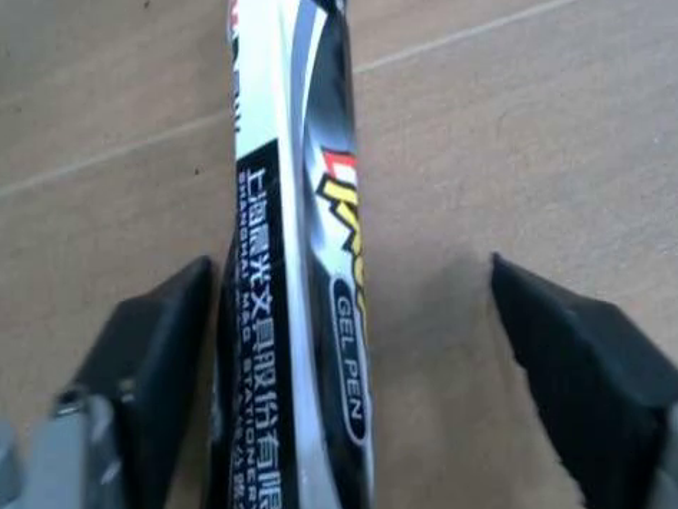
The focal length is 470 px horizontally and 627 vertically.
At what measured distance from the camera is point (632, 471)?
0.09 meters

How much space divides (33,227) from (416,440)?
0.13 m

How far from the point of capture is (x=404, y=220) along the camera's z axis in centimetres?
15.1

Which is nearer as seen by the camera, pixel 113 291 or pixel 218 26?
pixel 113 291

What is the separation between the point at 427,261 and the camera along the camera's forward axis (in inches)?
5.72

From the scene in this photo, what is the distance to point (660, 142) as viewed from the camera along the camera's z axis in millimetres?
170

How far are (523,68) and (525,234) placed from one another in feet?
0.18

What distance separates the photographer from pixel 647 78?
0.596 feet

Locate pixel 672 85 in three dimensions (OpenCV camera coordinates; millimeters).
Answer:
(123, -46, 181)

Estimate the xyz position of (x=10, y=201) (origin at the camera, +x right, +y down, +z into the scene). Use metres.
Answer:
(-0.107, -0.013, 0.143)

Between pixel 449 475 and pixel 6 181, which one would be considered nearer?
pixel 449 475

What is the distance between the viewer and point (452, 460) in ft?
0.40

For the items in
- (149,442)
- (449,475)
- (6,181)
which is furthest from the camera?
(6,181)

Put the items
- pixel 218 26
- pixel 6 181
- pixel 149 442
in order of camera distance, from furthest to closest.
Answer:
pixel 218 26, pixel 6 181, pixel 149 442

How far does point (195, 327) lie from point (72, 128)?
8.2cm

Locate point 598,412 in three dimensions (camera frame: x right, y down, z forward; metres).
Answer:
(0.053, 0.024, 0.098)

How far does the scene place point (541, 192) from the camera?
0.519 ft

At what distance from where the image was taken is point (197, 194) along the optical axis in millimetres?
149

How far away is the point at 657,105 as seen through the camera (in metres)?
0.18

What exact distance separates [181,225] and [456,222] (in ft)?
0.29

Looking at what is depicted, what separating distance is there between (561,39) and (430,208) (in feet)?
0.27

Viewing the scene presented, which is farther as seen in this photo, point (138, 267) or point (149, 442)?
point (138, 267)
